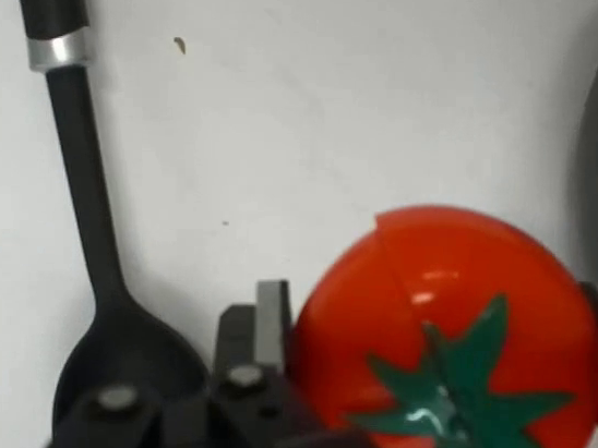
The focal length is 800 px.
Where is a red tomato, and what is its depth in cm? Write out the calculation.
Location: (456, 303)
Endpoints: (333, 264), (588, 443)
Span in the image = sqrt((588 - 333)^2 + (443 - 264)^2) = 312 px
Physical span ≈ 5.5 cm
Depth = focal length * physical span / span in the image = 800 * 5.5 / 312 = 14.1 cm
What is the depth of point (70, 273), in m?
0.346
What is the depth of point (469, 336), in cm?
13.9
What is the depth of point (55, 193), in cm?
33.7
